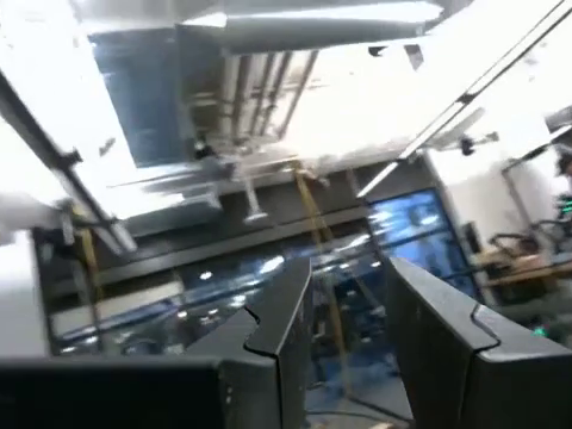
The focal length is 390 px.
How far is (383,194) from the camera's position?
508.8 cm

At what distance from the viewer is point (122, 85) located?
278.0cm

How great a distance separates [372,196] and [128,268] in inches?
120.90

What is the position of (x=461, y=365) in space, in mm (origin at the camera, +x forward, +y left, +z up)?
(65, -31, -26)

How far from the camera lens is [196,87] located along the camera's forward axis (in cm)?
308.6

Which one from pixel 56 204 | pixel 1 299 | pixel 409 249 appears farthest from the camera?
pixel 409 249

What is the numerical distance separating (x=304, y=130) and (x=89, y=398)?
417.6 centimetres

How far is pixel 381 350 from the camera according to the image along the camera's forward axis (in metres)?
4.522

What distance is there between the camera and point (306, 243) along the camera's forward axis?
191.41 inches

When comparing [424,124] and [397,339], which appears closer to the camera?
[397,339]

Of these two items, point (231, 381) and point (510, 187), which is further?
point (510, 187)

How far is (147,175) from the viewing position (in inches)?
151.36

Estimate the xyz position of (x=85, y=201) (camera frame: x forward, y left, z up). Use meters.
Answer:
(2.998, 1.477, 0.093)

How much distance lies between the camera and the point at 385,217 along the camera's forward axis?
5.005 m

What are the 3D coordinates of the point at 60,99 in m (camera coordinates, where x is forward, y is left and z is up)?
(2.616, 1.449, 0.742)

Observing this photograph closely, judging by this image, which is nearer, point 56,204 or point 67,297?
point 56,204

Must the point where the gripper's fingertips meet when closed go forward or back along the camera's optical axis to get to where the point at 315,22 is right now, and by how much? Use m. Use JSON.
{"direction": "forward", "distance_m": 2.323}

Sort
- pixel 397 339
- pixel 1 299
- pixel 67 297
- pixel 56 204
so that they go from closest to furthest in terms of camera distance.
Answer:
1. pixel 397 339
2. pixel 1 299
3. pixel 56 204
4. pixel 67 297

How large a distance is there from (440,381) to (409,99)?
4369 millimetres

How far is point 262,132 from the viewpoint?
391.9 centimetres

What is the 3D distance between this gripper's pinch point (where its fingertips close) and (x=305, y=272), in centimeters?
1.9

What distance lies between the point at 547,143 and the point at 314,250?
2986 millimetres

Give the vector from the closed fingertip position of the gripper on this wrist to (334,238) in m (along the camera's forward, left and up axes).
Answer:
(4.802, -0.598, -0.290)

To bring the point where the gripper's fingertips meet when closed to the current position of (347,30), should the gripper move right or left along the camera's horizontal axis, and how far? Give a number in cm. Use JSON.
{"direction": "right", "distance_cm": 38.8}

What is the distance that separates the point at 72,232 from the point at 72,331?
99.8 centimetres

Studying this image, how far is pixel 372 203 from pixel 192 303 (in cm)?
253.6

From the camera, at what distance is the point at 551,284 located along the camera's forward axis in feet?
10.448
